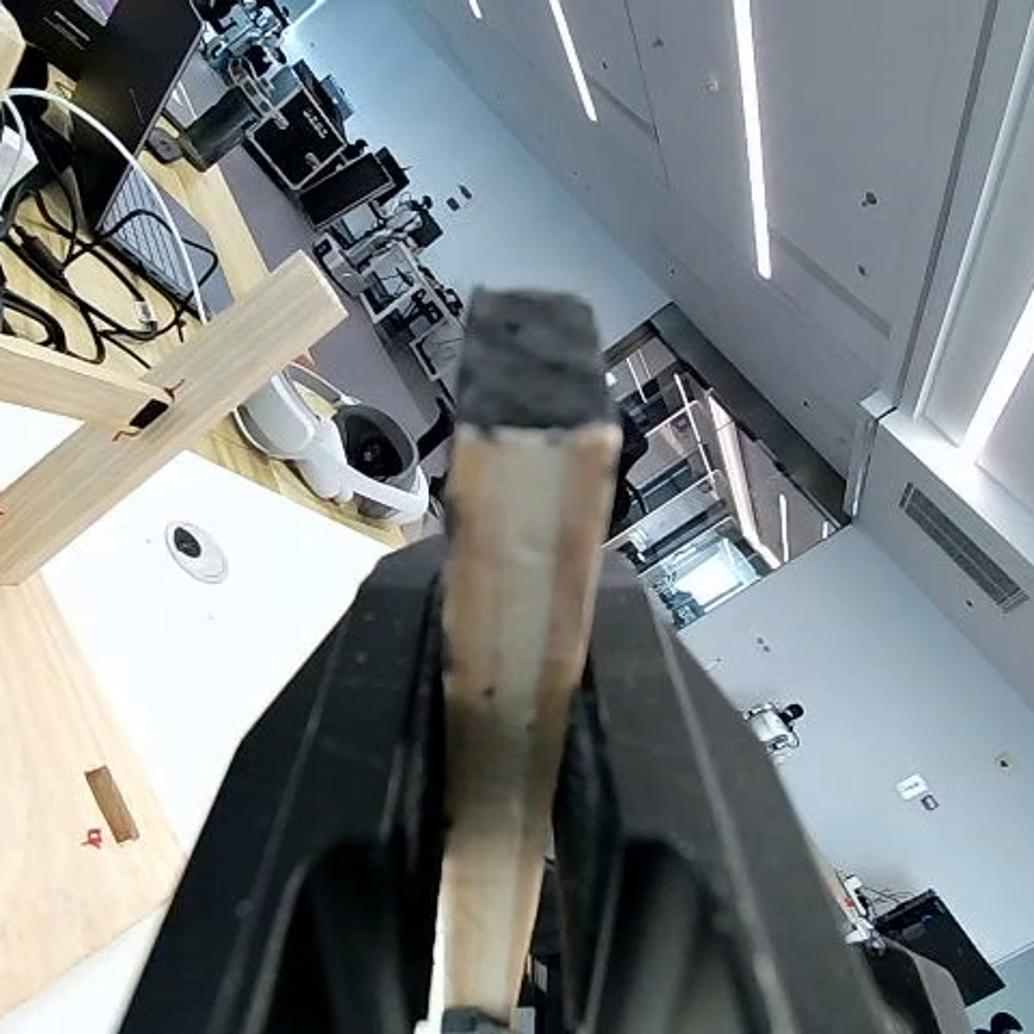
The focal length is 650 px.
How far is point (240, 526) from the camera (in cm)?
58.4
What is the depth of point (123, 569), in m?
0.425
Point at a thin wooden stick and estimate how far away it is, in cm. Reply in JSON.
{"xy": [535, 462], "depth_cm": 5.3}
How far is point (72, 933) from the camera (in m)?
0.248
